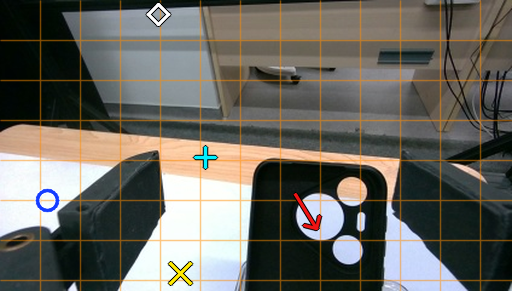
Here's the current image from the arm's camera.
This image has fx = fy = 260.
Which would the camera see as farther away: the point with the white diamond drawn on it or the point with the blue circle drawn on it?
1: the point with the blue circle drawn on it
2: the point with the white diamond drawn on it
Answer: 2
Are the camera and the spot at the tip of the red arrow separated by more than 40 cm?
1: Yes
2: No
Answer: 2
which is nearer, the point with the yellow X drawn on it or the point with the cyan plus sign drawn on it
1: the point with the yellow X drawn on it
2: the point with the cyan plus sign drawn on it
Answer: 1
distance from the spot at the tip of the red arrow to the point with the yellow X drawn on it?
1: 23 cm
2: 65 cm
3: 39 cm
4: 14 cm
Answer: 4
